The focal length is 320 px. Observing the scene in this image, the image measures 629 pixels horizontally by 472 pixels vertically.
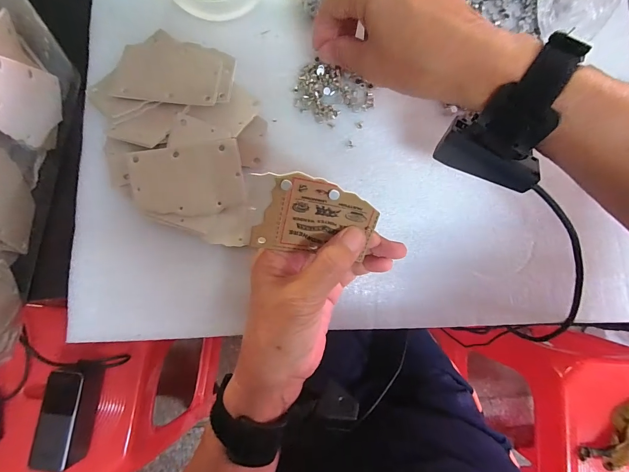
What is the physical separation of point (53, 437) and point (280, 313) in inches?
19.57

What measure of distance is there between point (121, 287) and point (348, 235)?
0.18m

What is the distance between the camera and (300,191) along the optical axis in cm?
19.9

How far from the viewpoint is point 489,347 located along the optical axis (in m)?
0.68

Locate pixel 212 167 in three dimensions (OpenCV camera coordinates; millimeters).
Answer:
(-81, -55, 254)

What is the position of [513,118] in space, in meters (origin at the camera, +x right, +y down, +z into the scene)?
(0.112, -0.066, 0.181)

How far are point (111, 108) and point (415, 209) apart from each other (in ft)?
0.86

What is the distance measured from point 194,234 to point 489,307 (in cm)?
25.4

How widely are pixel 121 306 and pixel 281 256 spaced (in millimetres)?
139

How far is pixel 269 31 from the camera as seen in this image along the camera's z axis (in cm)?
29.2

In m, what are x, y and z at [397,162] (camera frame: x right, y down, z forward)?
(0.074, -0.065, 0.284)

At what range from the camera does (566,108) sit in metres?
0.17

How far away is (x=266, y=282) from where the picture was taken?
211 millimetres

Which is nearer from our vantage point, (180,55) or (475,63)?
(475,63)

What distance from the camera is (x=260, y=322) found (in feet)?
0.68

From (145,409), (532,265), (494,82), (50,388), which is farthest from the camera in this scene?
(145,409)

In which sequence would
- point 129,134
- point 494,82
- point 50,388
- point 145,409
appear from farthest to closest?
point 145,409 → point 50,388 → point 129,134 → point 494,82

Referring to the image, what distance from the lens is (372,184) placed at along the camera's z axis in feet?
0.91

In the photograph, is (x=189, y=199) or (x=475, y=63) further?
(x=189, y=199)

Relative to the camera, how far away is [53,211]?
0.862ft

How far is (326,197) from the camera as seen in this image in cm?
20.2

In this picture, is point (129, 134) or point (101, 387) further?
point (101, 387)

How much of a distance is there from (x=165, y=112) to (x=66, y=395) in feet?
1.51
